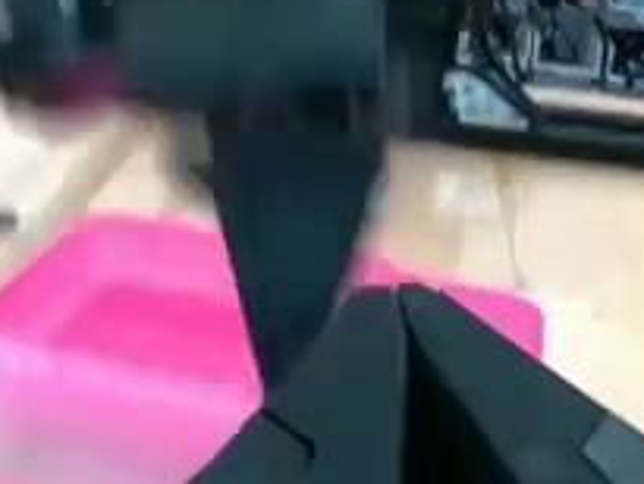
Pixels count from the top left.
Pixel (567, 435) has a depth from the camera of 3 inches.
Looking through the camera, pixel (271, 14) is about 8 inches away.
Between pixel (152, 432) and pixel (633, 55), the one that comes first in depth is pixel (152, 432).
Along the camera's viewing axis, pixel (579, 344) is 19 inches out.
